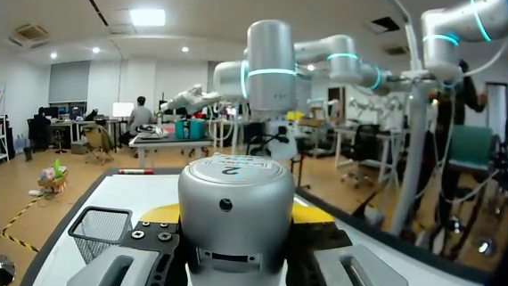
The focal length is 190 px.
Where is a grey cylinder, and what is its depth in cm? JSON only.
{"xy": [269, 39], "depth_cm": 33.3}
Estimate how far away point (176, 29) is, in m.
3.28
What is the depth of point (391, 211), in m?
1.40
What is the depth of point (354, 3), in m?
1.92
